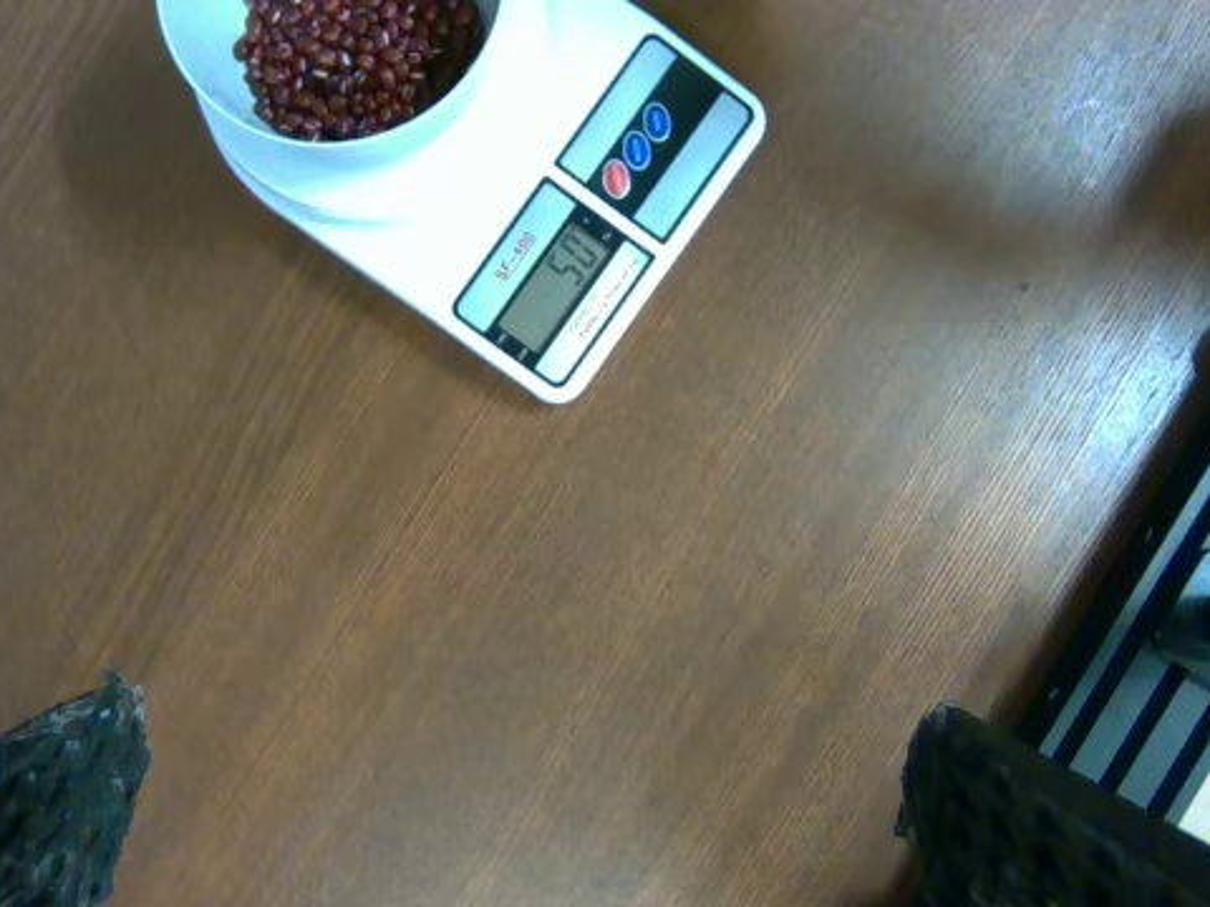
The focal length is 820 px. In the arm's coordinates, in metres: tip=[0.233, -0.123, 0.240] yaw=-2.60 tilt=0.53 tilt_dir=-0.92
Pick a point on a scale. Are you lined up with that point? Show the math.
Scale: pixel (598, 240)
Where the gripper would land: (573, 574)
Error right in the picture ~ 0.010 m
Error up in the picture ~ 0.137 m
Picture right, in the arm's axes = (cos(yaw), sin(yaw)) = (cos(-2.60), sin(-2.60)) = (-0.857, -0.516)
Picture up, in the arm's axes = (-sin(yaw), cos(yaw)) = (0.516, -0.857)
Move = error right * picture right + error up * picture up = 0.010 * (-0.857, -0.516) + 0.137 * (0.516, -0.857) = (0.062, -0.123) m
Target = tip + move = (0.233, -0.123) + (0.062, -0.123) = (0.295, -0.246) m
Distance to move = sqrt(0.062**2 + (-0.123)**2) = 0.138 m
Lined up (within 0.02 m)? 0.138 >= 0.02, so no
